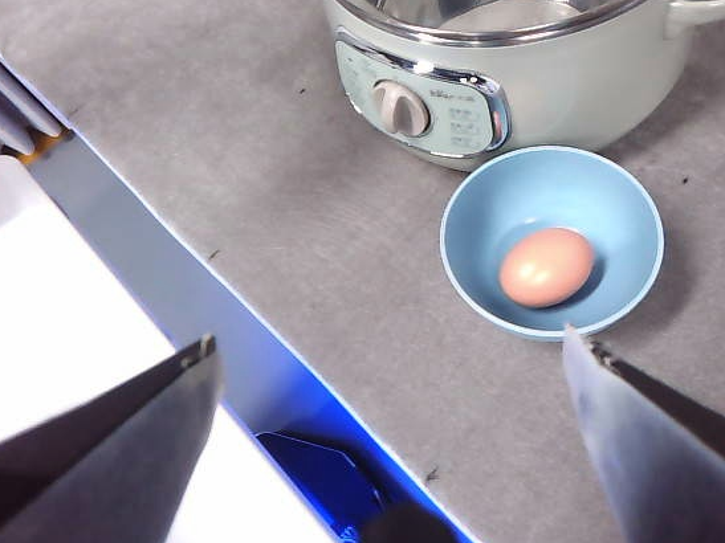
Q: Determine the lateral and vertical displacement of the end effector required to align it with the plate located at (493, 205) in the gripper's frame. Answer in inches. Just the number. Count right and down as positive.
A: (2.4, 1.8)
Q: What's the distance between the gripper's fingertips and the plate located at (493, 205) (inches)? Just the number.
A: 9.9
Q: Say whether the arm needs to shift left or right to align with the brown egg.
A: right
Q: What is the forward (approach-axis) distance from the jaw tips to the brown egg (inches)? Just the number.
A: 7.6
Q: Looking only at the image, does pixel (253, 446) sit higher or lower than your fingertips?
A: lower
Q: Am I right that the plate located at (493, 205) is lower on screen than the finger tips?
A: no
